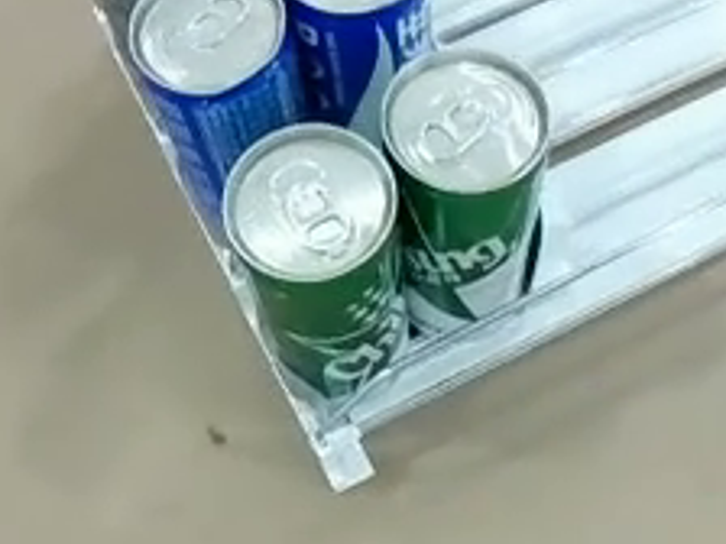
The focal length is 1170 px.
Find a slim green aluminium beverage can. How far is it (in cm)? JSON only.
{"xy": [465, 111], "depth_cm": 34.7}
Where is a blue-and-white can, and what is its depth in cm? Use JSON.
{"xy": [212, 53], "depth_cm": 36.1}
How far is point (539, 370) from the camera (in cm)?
46.7
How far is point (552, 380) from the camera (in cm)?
46.5
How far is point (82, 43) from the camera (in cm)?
53.6
